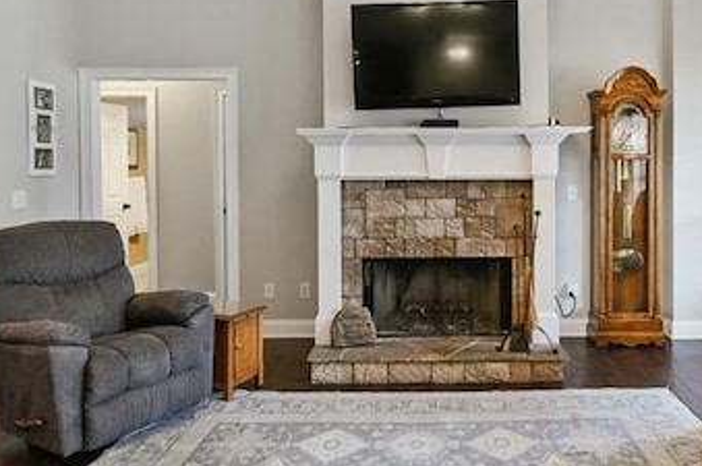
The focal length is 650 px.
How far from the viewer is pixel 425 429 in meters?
3.44

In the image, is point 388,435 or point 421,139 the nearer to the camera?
point 388,435

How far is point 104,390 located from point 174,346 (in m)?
0.45

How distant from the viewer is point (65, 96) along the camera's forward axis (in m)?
5.20

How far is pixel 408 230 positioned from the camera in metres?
4.74

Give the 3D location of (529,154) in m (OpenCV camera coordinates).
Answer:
(1.29, -0.57, 4.51)

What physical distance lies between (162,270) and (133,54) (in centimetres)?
235

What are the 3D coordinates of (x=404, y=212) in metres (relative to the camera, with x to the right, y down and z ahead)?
(0.41, -0.16, 4.73)

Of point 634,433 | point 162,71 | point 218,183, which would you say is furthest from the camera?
point 218,183

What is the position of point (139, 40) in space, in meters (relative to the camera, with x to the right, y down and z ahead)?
(-1.64, -1.54, 5.30)

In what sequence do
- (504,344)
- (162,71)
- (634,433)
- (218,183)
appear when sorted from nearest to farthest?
(634,433) → (504,344) → (162,71) → (218,183)

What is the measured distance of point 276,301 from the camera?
17.7ft

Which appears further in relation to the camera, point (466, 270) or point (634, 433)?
point (466, 270)

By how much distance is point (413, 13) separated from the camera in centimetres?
451

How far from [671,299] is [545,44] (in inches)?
89.3

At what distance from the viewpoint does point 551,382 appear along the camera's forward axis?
13.3 feet

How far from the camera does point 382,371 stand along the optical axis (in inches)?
167

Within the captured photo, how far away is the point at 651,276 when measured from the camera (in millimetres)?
4717

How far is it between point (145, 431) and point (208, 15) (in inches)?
125

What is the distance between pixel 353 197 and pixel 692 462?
2.78m

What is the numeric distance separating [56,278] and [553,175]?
320 cm

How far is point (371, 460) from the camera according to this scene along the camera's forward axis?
3.13m
